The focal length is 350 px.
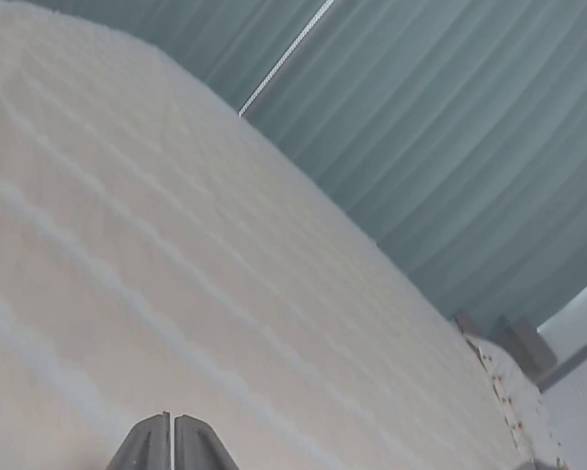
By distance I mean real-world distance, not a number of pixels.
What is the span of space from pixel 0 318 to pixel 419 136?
1498 mm

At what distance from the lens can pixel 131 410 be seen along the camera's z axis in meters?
0.154

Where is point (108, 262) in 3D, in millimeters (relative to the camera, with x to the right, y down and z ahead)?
(-121, 19, 212)

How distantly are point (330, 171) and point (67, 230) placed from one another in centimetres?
132.6

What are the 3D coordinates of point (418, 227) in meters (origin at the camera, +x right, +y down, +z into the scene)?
(0.530, -0.030, 1.537)

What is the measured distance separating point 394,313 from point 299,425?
52.6cm

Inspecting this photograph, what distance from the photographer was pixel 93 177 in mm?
262

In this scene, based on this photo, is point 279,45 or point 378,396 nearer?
point 378,396

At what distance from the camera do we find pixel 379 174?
1.467 m

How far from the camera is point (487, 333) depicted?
175.0 centimetres

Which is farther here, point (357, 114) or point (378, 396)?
point (357, 114)

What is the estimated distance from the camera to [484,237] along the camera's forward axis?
1551mm

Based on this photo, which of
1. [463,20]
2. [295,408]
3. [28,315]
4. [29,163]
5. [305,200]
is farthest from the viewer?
[463,20]

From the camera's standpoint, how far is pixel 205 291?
28.0 cm

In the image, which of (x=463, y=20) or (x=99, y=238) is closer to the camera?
(x=99, y=238)

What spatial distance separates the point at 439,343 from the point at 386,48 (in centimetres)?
103.7

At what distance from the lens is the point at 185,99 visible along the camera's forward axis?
72.6 centimetres

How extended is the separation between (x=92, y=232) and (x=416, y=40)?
144.1 centimetres

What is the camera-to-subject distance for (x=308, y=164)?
1.460m

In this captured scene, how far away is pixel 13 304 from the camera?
0.443ft

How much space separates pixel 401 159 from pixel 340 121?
28.4 centimetres

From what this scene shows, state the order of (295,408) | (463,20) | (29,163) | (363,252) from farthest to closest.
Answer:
(463,20), (363,252), (295,408), (29,163)

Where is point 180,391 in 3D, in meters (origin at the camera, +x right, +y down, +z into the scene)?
(-0.062, 0.092, 0.189)
